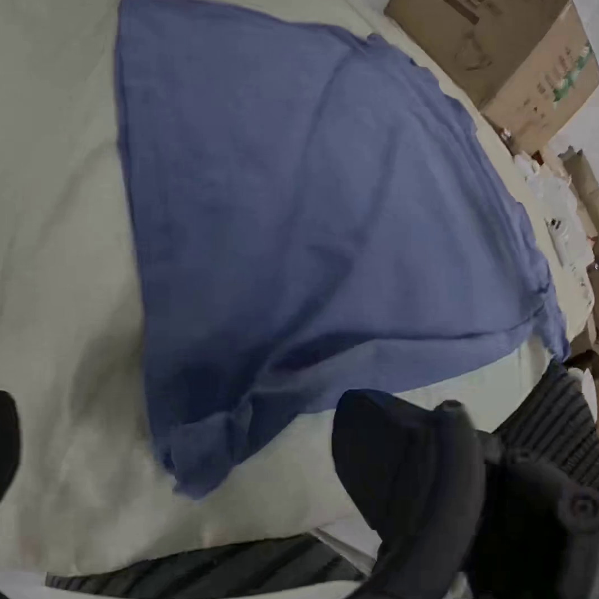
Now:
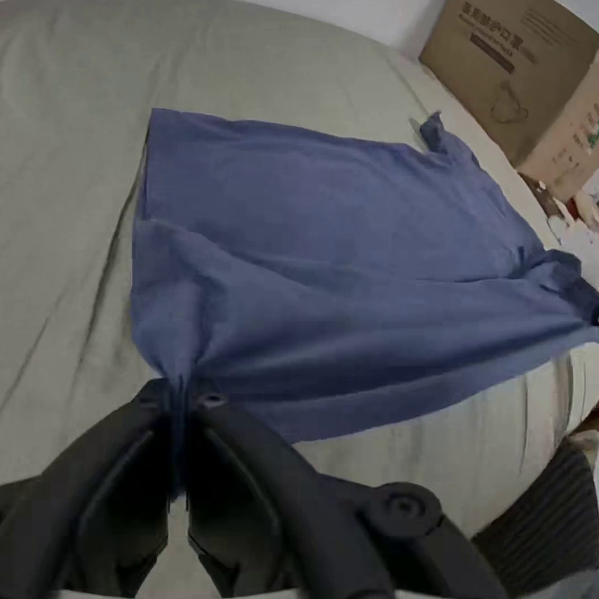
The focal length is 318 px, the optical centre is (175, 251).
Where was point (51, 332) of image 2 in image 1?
[8, 172]
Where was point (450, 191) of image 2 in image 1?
[416, 99]
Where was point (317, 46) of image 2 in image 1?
out of view
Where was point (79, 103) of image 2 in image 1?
[46, 7]
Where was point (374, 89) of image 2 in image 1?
[338, 19]
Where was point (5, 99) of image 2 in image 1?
out of view
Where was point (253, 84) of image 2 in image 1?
out of view
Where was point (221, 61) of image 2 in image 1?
out of view
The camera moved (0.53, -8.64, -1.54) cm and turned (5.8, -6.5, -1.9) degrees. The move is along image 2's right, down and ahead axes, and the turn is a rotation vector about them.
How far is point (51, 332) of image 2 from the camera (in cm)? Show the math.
Same point in image 1: (8, 172)
Lens distortion: too large to triangulate
Depth: about 19.8 cm
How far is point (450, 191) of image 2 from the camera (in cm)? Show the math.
Same point in image 1: (416, 99)
Lens distortion: too large to triangulate
Depth: about 32.0 cm
